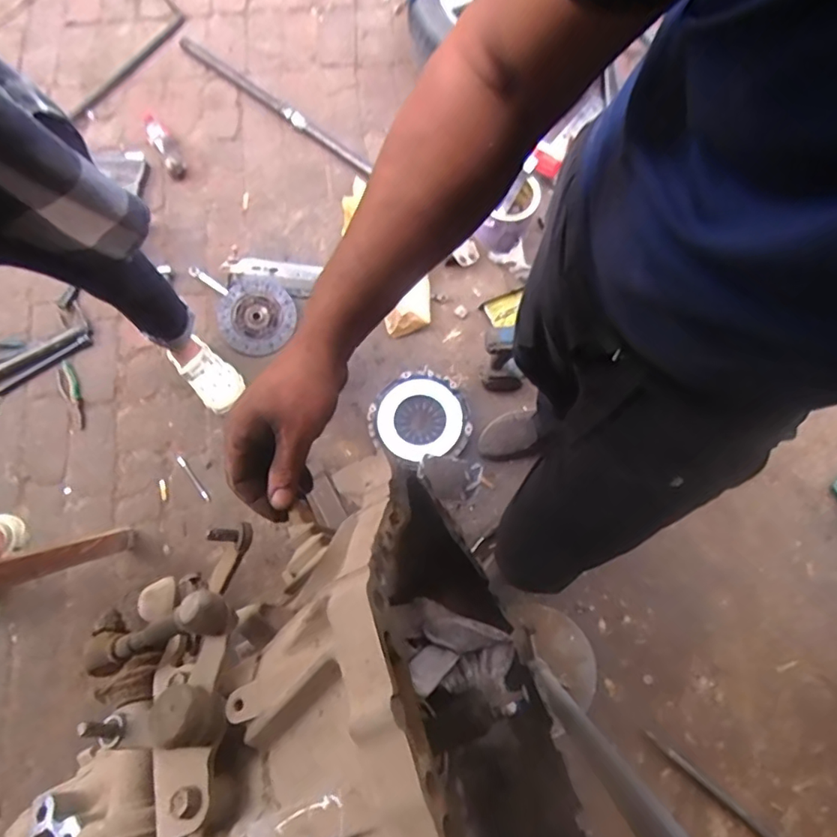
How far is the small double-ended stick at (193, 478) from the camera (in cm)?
138.3
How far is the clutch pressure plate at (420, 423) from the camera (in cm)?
139.4
